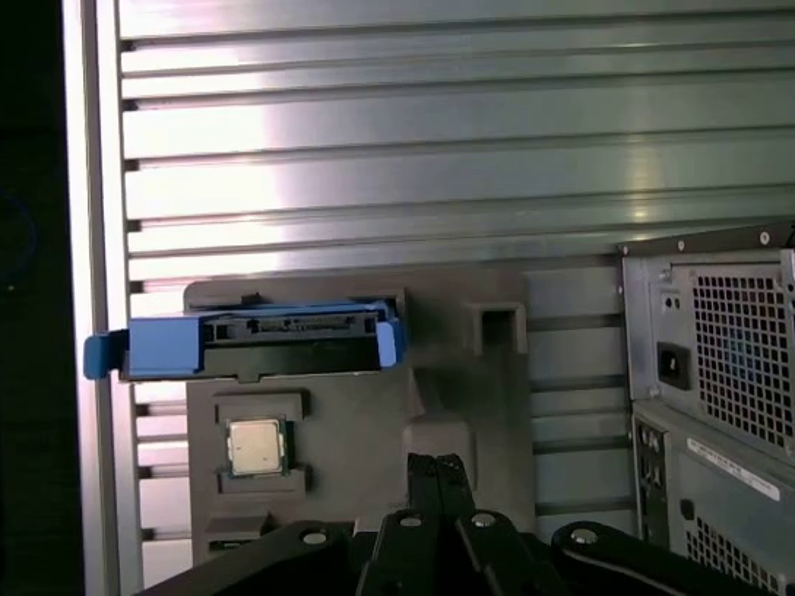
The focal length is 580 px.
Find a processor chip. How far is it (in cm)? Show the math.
Pixel: (253, 441)
Endpoints: (229, 449), (284, 445)
Apparent size = sqrt((284 - 229)^2 + (449 - 445)^2) = 55 px
Actual size ≈ 3.3 cm
Distance = focal length * actual size / apparent size = 580 * 3.3 / 55 = 34.8 cm
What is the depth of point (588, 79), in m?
0.382
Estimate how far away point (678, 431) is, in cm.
30.6
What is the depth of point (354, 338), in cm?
21.9
